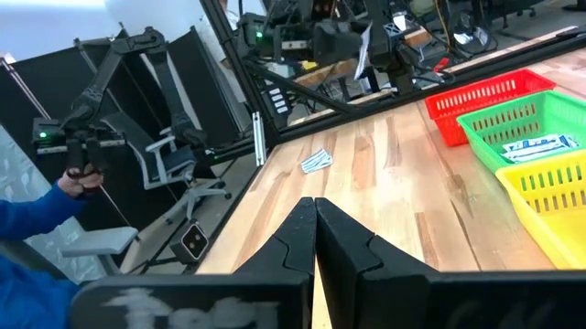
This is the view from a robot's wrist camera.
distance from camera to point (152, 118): 321.8 centimeters.
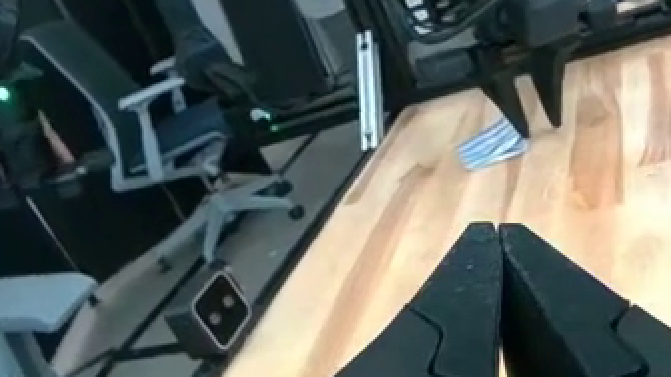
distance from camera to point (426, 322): 7.1 centimeters.
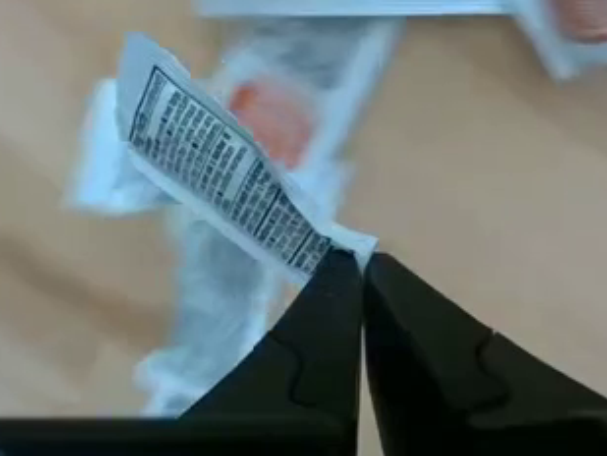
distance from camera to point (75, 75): 15.7 centimeters.
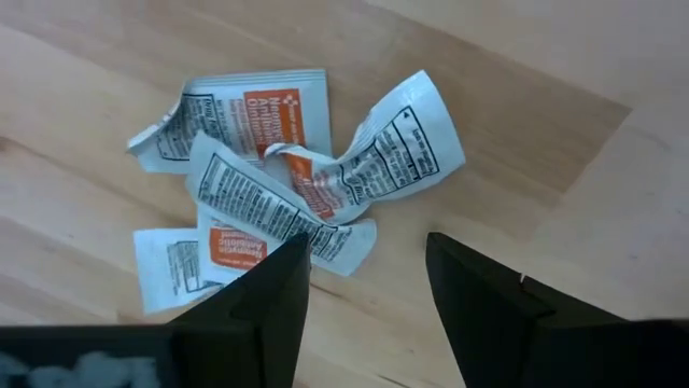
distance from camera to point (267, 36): 8.8 centimeters.
